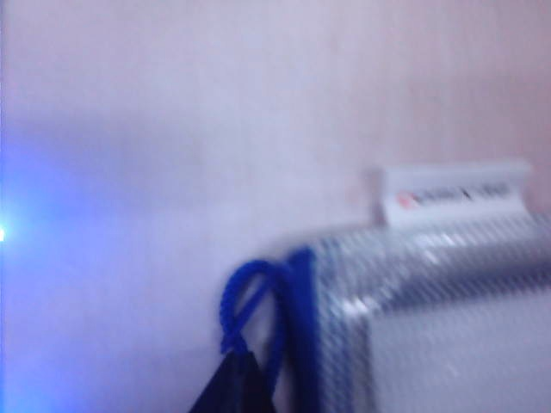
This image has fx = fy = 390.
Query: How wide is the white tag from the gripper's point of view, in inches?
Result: about 0.6 in
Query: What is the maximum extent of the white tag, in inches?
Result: about 1.6 in
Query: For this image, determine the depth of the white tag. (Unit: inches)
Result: about 4.5 in
